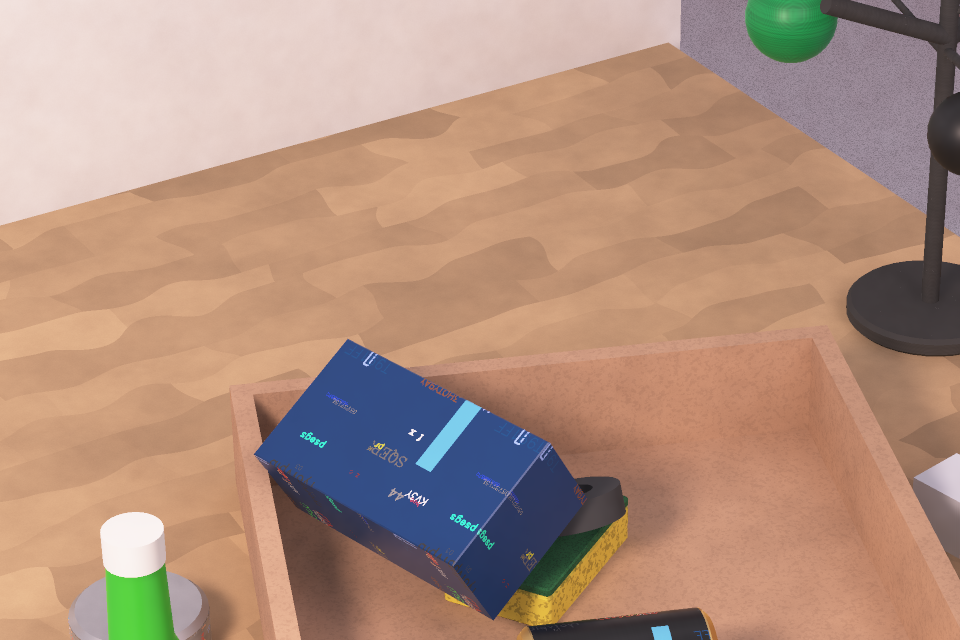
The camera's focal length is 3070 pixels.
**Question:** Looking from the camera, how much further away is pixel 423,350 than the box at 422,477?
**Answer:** 0.34 m

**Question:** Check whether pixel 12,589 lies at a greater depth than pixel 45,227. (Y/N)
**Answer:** N

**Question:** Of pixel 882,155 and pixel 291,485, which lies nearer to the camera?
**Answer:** pixel 291,485

